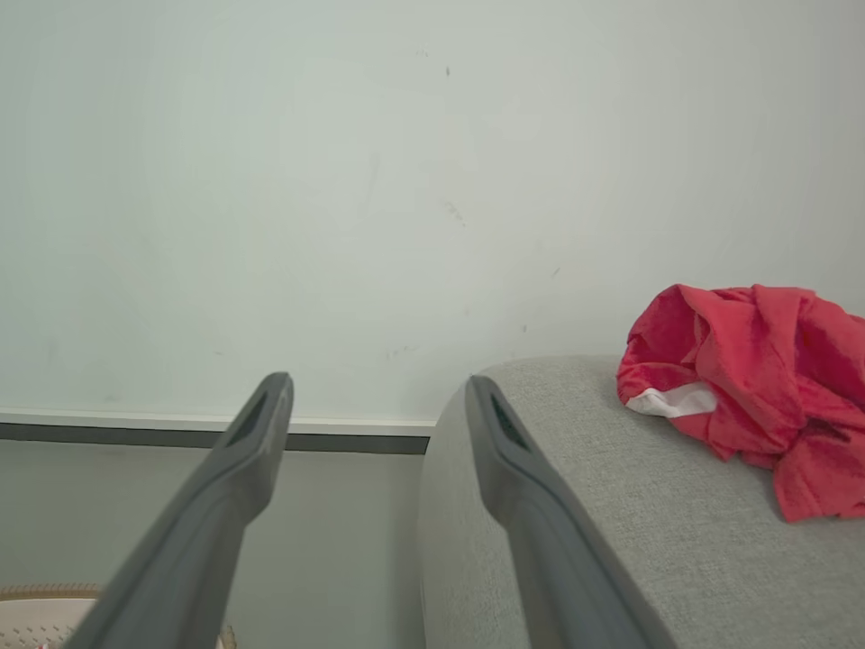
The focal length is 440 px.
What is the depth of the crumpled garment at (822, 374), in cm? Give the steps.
Real span ≈ 10.3 cm
Endpoints: (763, 468), (859, 317)
Apparent span = √((859 − 763)² + (468 − 317)²) = 179 px
Depth = focal length × real span / apparent span = 440 × 10.3 / 179 = 25.3 cm
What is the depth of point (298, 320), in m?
0.680
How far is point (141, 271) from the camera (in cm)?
64.5
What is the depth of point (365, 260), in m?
0.632
